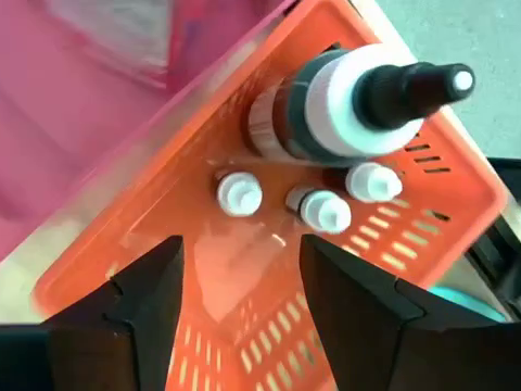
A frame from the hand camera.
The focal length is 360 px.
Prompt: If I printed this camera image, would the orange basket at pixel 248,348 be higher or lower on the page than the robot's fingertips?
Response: lower

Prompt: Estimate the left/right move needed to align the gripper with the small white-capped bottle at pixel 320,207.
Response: 1.3 inches to the right

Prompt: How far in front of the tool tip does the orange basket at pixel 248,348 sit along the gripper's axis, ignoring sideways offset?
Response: 2.0 inches

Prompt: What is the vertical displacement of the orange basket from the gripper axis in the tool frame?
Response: 3.4 inches down

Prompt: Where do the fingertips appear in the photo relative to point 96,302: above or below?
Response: above

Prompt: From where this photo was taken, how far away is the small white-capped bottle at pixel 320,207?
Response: 5.8 inches

